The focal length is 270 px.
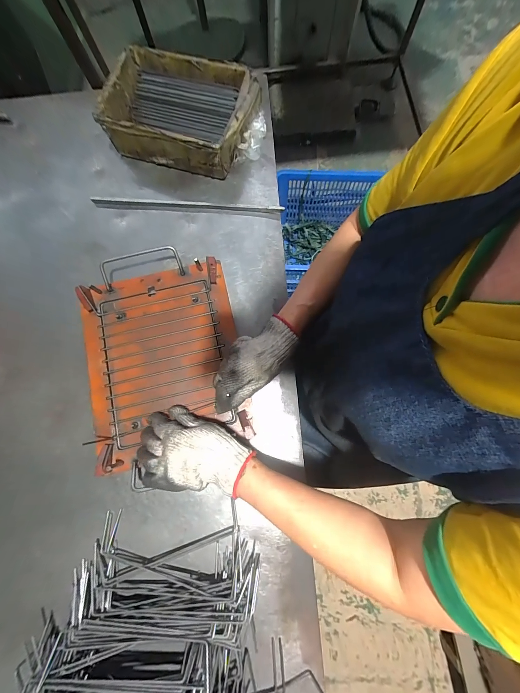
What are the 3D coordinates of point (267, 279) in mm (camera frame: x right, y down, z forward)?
(13, -120, 473)

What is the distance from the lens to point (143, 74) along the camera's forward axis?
0.52m

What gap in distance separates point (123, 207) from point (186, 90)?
0.849 feet

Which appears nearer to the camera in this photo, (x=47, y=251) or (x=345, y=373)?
(x=345, y=373)

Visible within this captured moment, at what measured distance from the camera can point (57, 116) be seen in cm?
59.9

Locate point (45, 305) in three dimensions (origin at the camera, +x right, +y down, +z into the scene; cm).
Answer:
(-39.0, -7.5, 48.2)

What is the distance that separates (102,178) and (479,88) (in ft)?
1.94

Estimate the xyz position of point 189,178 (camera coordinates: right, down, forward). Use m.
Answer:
(-0.139, -0.333, 0.525)

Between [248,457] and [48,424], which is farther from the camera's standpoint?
[48,424]

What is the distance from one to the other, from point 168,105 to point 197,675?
0.91 metres

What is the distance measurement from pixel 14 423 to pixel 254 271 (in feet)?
1.54

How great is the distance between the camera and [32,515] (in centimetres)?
40.7

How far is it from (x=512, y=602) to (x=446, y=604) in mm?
52

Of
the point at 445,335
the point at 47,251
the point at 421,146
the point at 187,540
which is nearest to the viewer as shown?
the point at 445,335

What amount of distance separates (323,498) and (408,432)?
0.436ft

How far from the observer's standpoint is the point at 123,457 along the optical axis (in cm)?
40.3

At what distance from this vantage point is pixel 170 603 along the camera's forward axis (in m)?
0.36

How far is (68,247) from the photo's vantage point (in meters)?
0.49

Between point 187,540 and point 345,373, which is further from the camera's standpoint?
point 187,540

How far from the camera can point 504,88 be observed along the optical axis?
0.603 ft

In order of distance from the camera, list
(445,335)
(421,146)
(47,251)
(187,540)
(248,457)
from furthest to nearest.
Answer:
(47,251)
(187,540)
(248,457)
(421,146)
(445,335)

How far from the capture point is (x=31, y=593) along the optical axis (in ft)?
1.26

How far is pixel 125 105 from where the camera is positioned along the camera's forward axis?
0.51 meters
